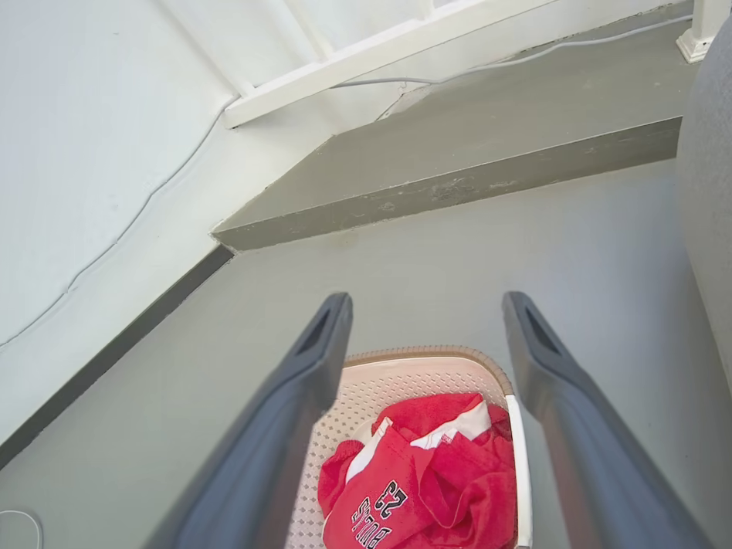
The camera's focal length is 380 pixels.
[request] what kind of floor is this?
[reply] It's a smooth grey painted-looking floor with a raised grey ledge along the back.
[request] Say the depth of the spot at [530, 130].
[reply] 57.2 centimetres
[request] What's the camera's distance to the spot at [213, 323]?
[reply] 82.8 centimetres
[request] Looking at this photo, what's the depth of the spot at [0, 512]?
[reply] 84.2 centimetres
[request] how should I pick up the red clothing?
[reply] Pinch a raised fold of the fabric from above and lift slowly so it clears the basket rim.
[request] Which object lies further away from the lens, the spot at [113, 357] or the spot at [202, 439]?
[reply] the spot at [113, 357]
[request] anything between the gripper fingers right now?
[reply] No, nothing held
